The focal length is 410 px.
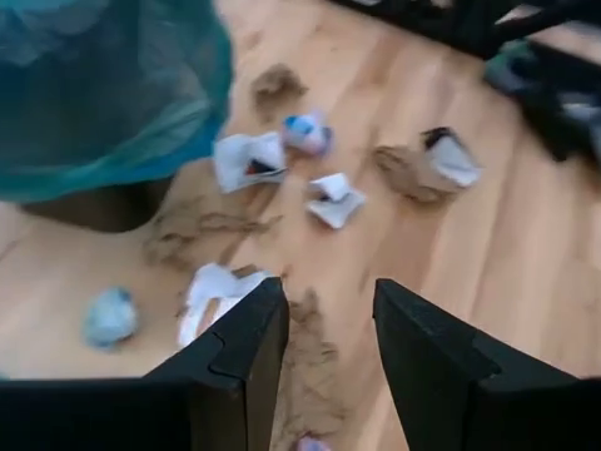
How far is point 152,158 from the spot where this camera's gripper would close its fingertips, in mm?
185

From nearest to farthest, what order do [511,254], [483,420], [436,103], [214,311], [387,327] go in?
[483,420] < [387,327] < [214,311] < [511,254] < [436,103]

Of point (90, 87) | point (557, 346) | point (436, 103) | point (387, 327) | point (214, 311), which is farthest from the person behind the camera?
point (436, 103)

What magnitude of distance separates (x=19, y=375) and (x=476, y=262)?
0.416m

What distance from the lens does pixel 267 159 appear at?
0.427m

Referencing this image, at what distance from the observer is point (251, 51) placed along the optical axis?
55.2 cm

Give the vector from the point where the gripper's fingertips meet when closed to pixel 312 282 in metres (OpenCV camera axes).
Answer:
(0.003, 0.033, 0.268)

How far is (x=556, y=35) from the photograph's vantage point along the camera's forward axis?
66.0cm

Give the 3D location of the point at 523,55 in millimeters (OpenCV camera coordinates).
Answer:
(316, -240, 576)

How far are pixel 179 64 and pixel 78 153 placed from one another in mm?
78

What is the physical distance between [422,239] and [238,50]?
353 mm

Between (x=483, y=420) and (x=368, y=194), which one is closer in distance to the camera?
(x=483, y=420)

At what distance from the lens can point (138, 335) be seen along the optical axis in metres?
0.330

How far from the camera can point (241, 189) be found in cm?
42.3

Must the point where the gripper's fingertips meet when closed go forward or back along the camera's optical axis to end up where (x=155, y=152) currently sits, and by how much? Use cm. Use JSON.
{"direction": "forward", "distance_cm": 14.1}

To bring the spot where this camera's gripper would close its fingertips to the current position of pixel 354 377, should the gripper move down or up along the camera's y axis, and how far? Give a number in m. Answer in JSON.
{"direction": "down", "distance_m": 0.106}

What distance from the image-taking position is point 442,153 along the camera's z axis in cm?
47.5

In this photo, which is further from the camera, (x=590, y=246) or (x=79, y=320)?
(x=590, y=246)

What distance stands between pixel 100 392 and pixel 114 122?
223 mm

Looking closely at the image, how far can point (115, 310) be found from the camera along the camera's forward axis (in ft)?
1.008

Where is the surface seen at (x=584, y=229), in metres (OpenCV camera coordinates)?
(0.321, 0.005, 0.460)

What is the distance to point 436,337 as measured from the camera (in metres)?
0.073

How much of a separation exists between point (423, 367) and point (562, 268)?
1.419ft

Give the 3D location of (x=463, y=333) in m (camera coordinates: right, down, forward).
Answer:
(0.030, 0.020, 0.074)

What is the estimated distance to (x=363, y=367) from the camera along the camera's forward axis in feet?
1.118

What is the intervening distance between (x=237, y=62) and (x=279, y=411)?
0.434 metres
